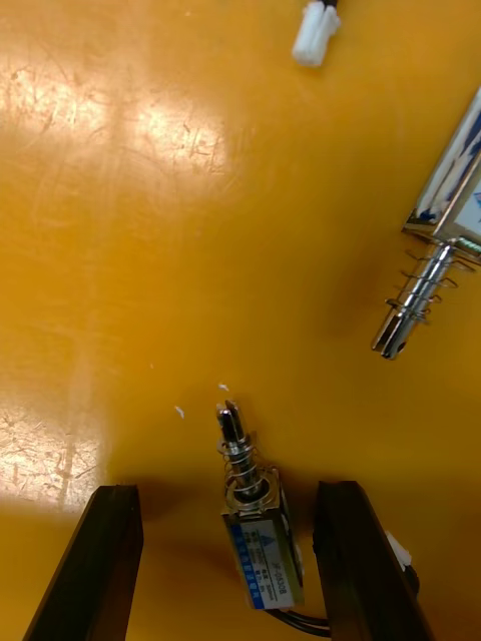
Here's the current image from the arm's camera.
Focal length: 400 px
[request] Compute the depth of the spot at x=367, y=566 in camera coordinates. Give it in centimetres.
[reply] 7.4 centimetres.
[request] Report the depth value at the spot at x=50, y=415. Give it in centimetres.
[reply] 9.6 centimetres.
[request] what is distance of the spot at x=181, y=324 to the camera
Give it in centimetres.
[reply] 8.9 centimetres.
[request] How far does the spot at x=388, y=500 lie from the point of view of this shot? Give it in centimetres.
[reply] 10.0 centimetres.
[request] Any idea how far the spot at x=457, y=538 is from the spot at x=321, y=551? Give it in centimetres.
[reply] 3.9 centimetres.
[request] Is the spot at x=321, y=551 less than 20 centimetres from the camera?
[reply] Yes.
